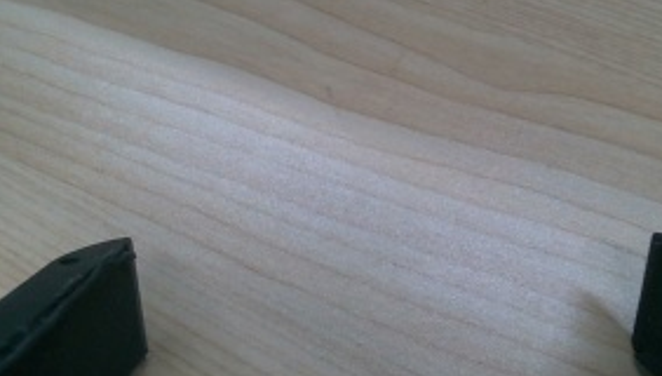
- pixel (118,207) depth estimate: 112mm.
- pixel (90,247) → pixel (214,160) length: 44mm.
- sensor-to-pixel (259,203) distance: 111mm.
- pixel (90,247) camera distance: 77mm.
- true distance pixel (393,278) to pixel (118,207): 61mm.
- pixel (196,113) distance from viewpoint: 124mm.
- measured depth of pixel (573,341): 95mm.
